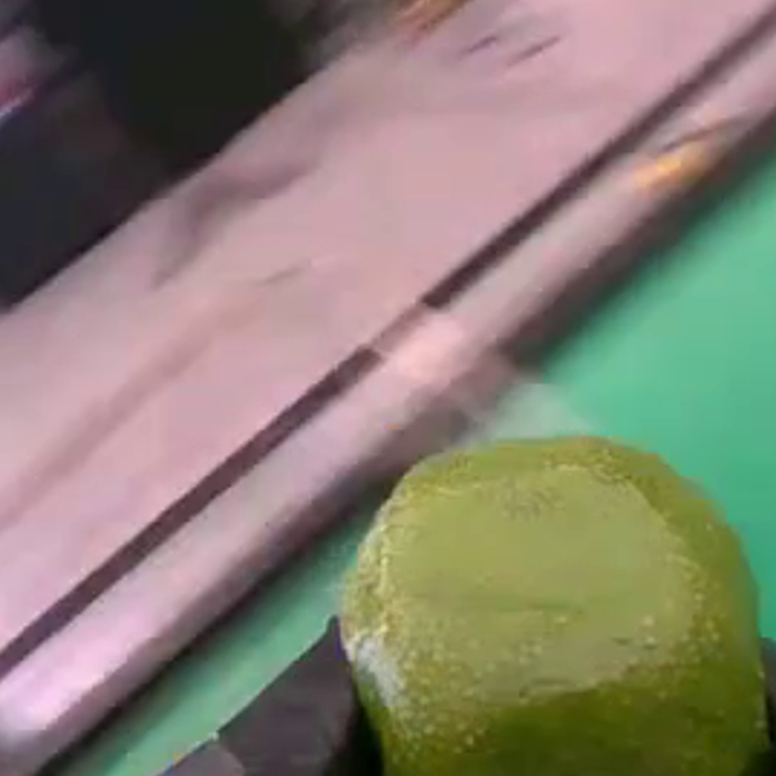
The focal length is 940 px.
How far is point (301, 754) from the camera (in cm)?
7.3
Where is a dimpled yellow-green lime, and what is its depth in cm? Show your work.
Pixel: (549, 604)
Edge pixels: (367, 713), (762, 686)
Apparent span = √((762 − 367)² + (713 − 686)²) = 396 px
Real span ≈ 3.5 cm
Depth = focal length × real span ÷ apparent span = 940 × 3.5 ÷ 396 = 8.3 cm
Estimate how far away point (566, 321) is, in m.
0.453
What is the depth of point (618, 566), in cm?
8.5
